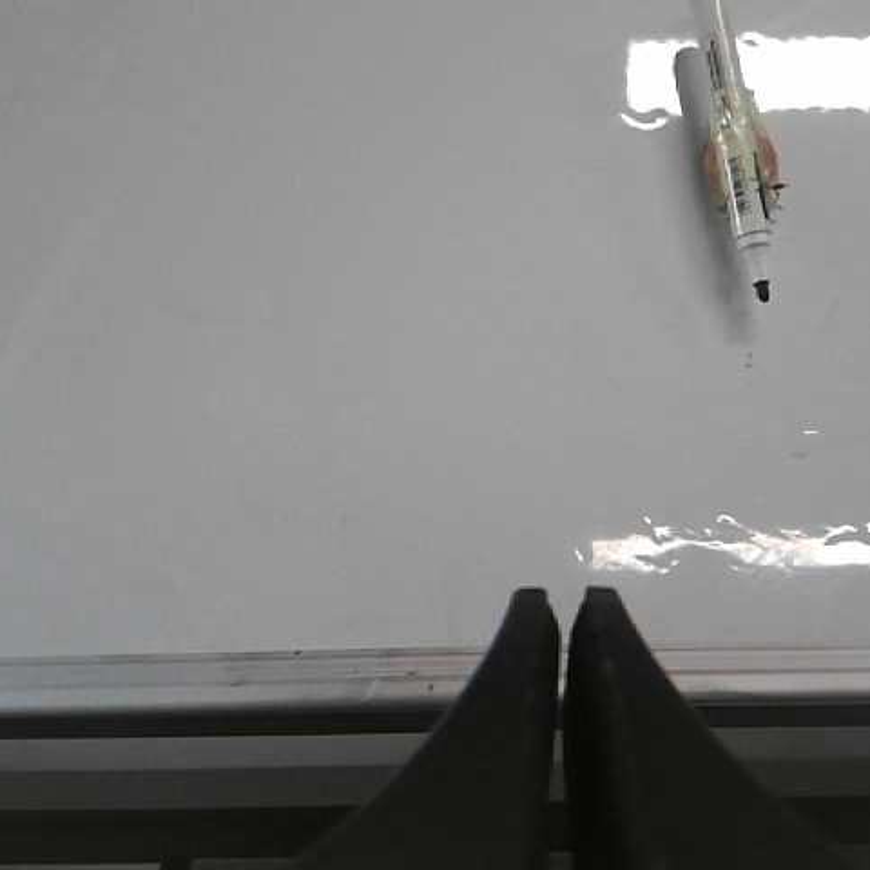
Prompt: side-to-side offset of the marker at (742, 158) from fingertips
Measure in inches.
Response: Right by 2.8 in.

